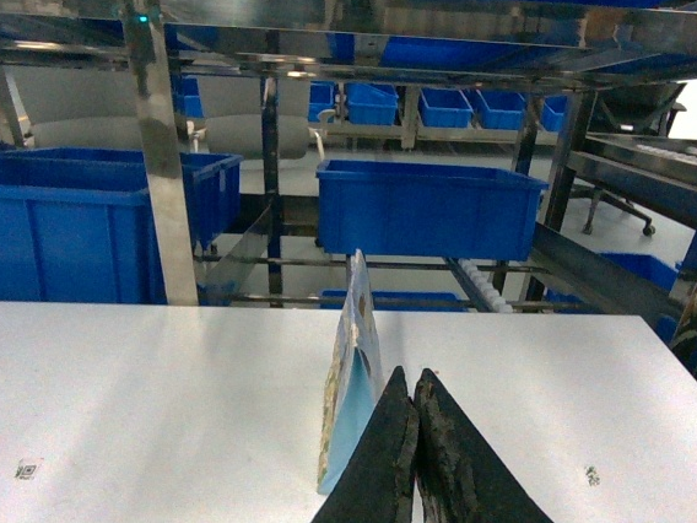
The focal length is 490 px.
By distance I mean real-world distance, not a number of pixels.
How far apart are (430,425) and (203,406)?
42.2 cm

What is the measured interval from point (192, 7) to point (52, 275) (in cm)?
40.9

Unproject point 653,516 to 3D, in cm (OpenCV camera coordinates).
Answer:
(23.2, 19.4, 36.1)

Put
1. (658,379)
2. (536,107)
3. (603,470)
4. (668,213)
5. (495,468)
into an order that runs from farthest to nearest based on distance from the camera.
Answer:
(536,107)
(668,213)
(658,379)
(603,470)
(495,468)

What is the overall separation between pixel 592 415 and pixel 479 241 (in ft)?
1.95

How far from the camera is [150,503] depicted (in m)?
0.37

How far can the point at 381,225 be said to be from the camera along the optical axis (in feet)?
3.27

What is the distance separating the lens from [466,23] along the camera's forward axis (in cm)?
45.0

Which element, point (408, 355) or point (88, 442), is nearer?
point (88, 442)

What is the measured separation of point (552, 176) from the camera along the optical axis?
1.21m

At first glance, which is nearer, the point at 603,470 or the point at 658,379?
the point at 603,470

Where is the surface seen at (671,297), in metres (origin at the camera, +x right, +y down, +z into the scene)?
(0.464, 0.052, 0.684)

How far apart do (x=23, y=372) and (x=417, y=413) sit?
53.5 cm

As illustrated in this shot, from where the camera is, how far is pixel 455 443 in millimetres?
76

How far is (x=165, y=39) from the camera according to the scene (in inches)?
18.23

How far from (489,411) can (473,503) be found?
424 millimetres

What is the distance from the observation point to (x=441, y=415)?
82 mm

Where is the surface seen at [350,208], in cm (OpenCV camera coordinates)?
(0.4, -10.6, 98.3)

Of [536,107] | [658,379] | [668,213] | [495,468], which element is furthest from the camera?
[536,107]

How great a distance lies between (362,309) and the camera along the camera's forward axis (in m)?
0.37

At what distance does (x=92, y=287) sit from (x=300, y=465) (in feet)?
1.37

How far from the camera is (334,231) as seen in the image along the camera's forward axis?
100.4 cm

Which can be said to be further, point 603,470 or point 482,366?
point 482,366
